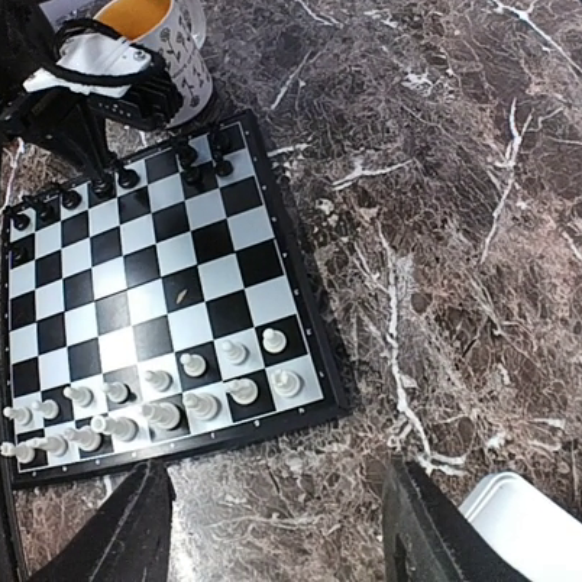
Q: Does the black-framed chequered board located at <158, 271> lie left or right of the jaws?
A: left
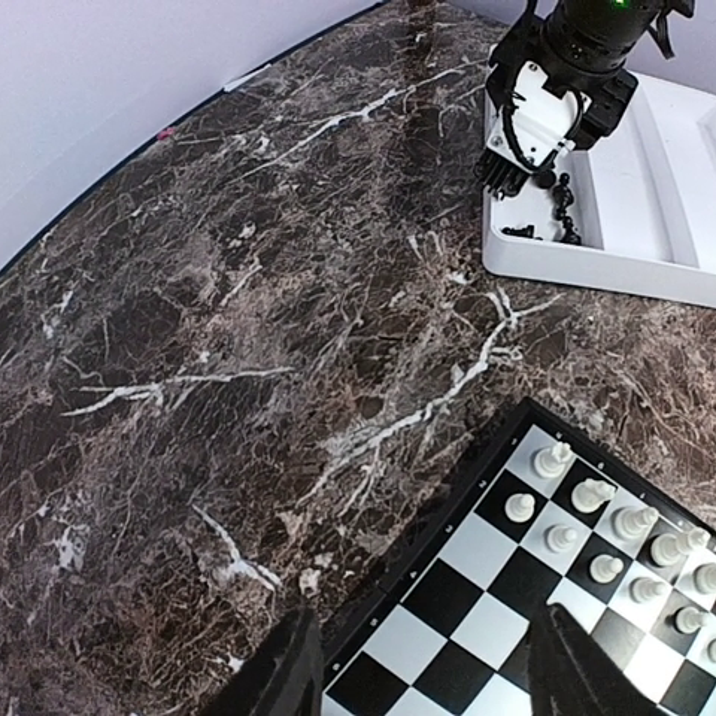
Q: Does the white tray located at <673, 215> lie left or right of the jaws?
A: right
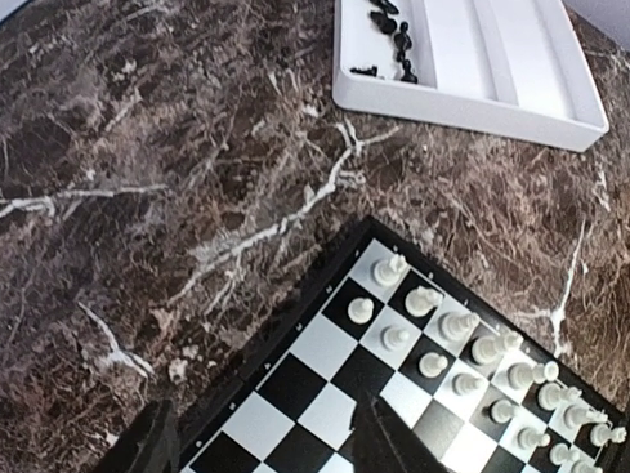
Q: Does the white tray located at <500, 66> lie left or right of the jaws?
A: right
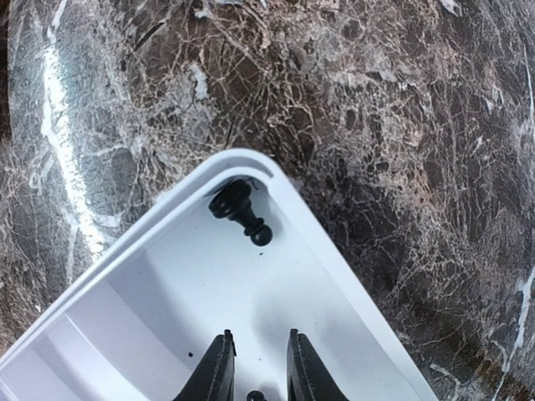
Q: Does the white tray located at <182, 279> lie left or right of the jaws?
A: left
